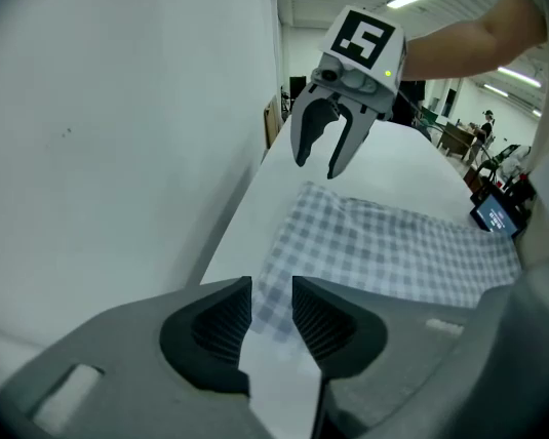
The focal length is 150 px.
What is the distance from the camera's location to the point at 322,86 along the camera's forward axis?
0.483ft

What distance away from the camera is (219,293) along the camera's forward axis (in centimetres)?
8.4

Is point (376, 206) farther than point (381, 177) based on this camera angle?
No

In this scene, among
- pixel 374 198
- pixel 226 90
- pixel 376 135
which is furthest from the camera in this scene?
pixel 376 135

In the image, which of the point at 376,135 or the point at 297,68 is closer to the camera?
the point at 376,135

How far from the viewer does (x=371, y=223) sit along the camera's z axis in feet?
0.700

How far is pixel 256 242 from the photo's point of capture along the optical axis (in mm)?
220

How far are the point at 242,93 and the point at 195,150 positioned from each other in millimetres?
376

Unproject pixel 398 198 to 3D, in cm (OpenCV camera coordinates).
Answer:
(23.2, -3.4, 24.1)

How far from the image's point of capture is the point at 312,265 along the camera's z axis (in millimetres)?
189

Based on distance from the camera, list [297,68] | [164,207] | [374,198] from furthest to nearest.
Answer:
[297,68]
[374,198]
[164,207]

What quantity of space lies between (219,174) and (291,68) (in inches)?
186.66

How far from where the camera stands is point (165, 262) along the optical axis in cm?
20.8

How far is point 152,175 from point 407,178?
478mm

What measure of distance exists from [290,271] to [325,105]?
223 mm

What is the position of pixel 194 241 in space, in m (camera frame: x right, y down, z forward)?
(-0.154, 0.045, 0.282)

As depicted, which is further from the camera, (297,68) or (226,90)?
(297,68)

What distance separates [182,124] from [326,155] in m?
0.316

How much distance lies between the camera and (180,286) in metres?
0.238

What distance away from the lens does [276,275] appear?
0.614 feet

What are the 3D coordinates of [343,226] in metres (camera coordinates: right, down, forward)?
(0.101, 0.011, 0.217)

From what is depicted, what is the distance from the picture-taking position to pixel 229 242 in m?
0.224

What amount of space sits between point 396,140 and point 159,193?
0.649 meters
